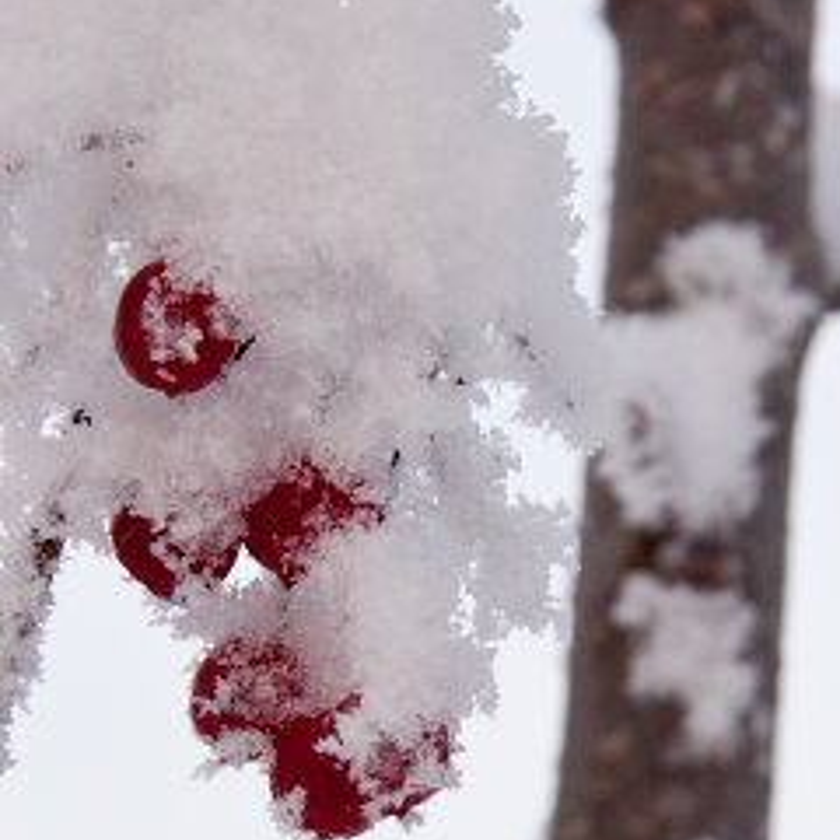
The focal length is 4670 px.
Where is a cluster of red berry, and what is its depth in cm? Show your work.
Pixel: (281, 540)
Endpoints: (141, 274), (351, 834)
Size in pixels = √((351 − 141)² + (834 − 274)²) = 598 px
Real size ≈ 3.4 cm
Depth = focal length × real size ÷ size in pixels = 4670 × 3.4 ÷ 598 = 26.6 cm
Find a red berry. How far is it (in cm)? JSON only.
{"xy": [355, 778], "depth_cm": 26.5}
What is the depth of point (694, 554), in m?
0.356
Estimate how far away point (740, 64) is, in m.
0.369
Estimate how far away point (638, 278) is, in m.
0.364
